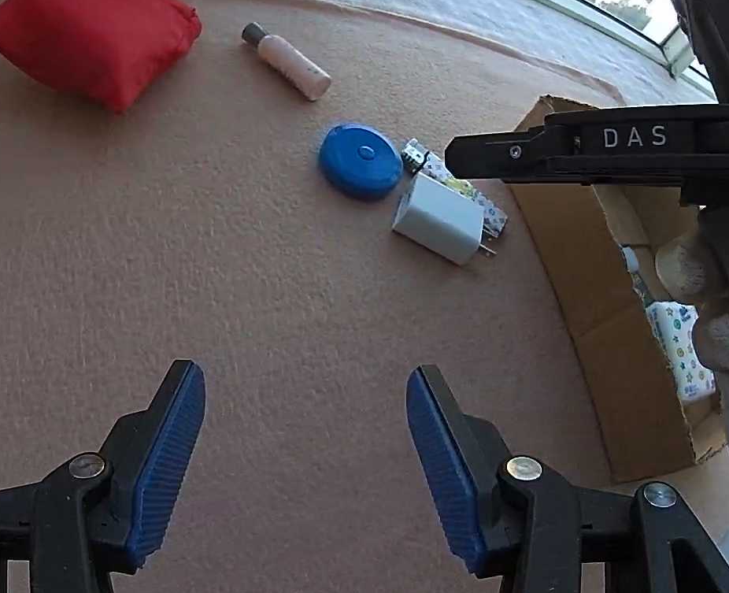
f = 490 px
<question>Estimate the real-world distance between the red fabric pouch at [90, 35] and pixel [396, 349]. [cm] Roughly is fine.</question>
<answer>22 cm</answer>
<question>Guess how far the red fabric pouch at [90, 35] is from the lens. [cm] Roughly is fine.</question>
<answer>18 cm</answer>
<question>I want to know how far the white charger at [442, 219] is from the camera. [cm] Roughly is fine.</question>
<answer>26 cm</answer>
